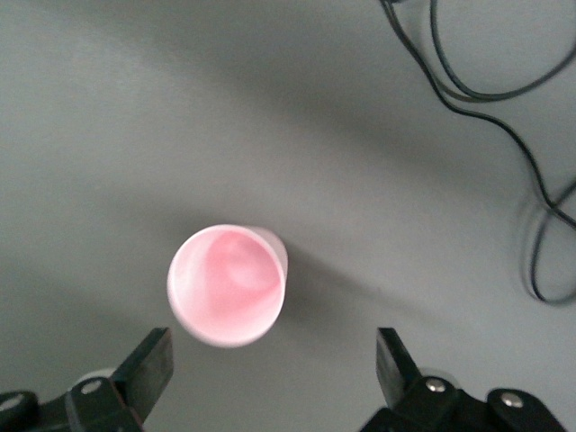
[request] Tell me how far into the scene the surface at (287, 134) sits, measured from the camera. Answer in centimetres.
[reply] 29.1cm
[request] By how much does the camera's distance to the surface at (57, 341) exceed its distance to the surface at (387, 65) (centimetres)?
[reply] 4.8cm
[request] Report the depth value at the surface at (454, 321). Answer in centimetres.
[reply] 28.5cm
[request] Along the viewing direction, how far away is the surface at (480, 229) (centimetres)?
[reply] 27.9cm
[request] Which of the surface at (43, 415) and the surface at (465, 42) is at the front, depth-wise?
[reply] The surface at (43, 415)
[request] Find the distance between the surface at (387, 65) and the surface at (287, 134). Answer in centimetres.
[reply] 9.8cm
